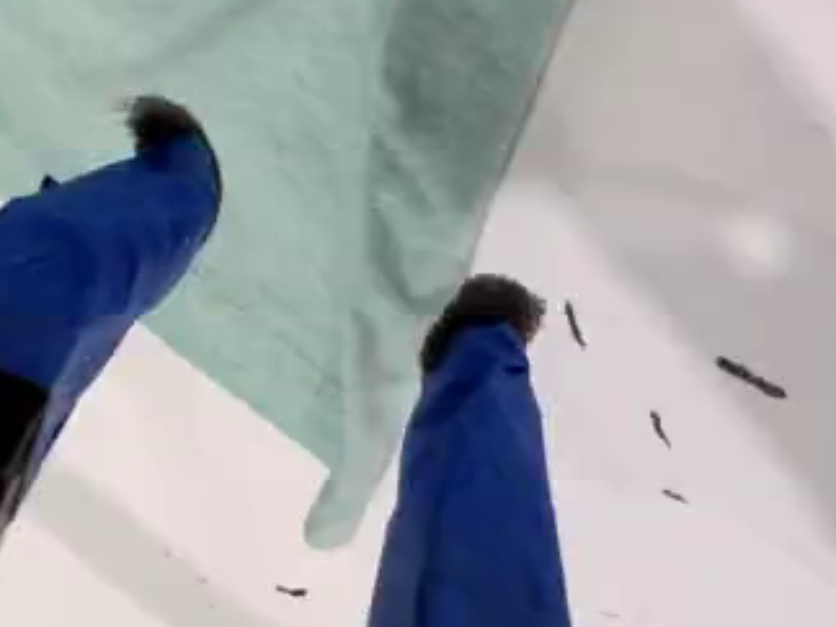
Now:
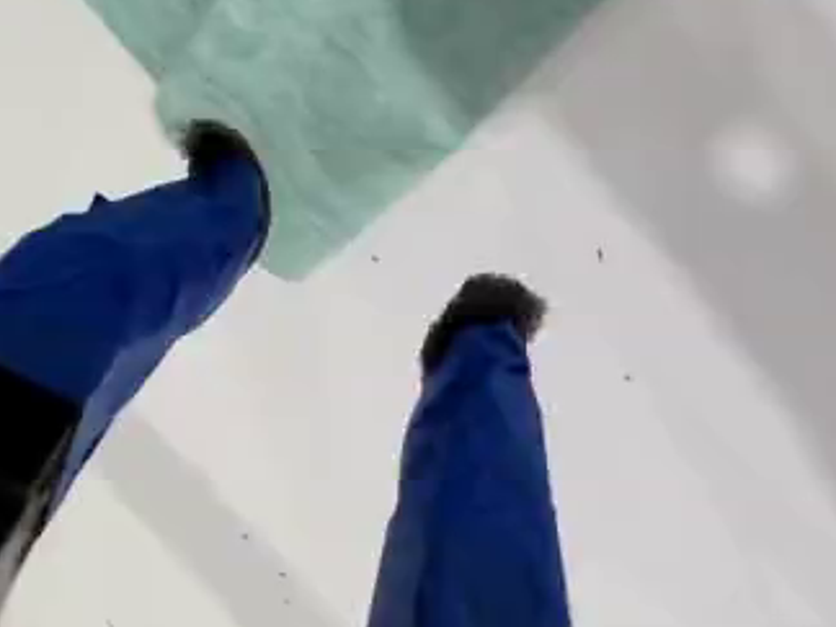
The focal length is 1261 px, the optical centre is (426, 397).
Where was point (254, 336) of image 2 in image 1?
[126, 362]
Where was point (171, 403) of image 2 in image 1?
[83, 447]
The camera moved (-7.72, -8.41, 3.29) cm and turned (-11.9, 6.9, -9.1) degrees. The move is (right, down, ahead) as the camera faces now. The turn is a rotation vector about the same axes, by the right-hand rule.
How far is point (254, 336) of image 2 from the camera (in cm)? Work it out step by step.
Match in image 1: (126, 362)
Lens distortion: small
With the camera's turn undone = (126, 362) rotated by (11.9, -6.9, 9.1) degrees = (-21, 25)
Disparity in y = 25 − 336 = -311 px
Pixels from centre = 25 − 397 = -372 px
Depth = (focal length × move down − pixels from centre × move ahead) ÷ disparity = (1261 × (-8.41) − (-372) × 3.29) ÷ (-311) = (-10605.01 − (-1223.88)) ÷ (-311) = -9381.13 ÷ (-311) = 30.2 cm
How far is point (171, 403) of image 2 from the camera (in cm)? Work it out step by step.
Match in image 1: (83, 447)
Lens distortion: small
With the camera's turn undone = (83, 447) rotated by (11.9, -6.9, 9.1) degrees = (-77, 109)
Disparity in y = 109 − 403 = -294 px
Pixels from centre = 109 − 397 = -288 px
Depth = (focal length × move down − pixels from centre × move ahead) ÷ disparity = (1261 × (-8.41) − (-288) × 3.29) ÷ (-294) = (-10605.01 − (-947.52)) ÷ (-294) = -9657.49 ÷ (-294) = 32.8 cm
